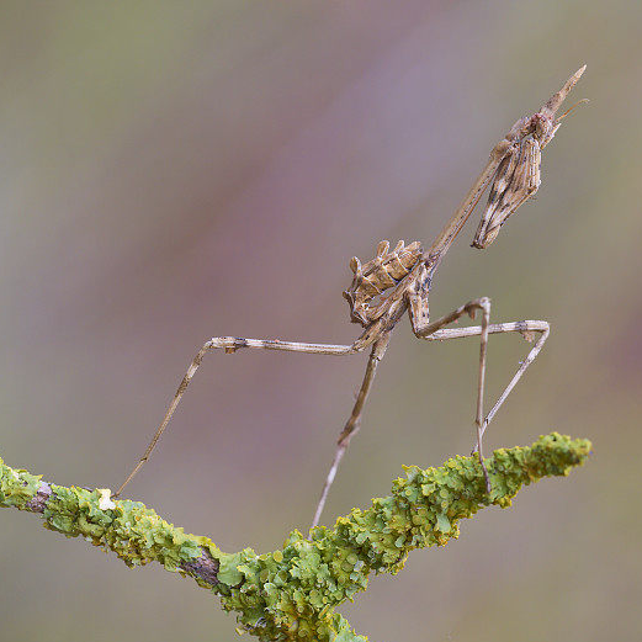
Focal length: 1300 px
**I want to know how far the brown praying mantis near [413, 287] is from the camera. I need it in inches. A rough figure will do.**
Approximately 4 in.

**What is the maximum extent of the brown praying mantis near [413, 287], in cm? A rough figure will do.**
Approximately 5 cm.

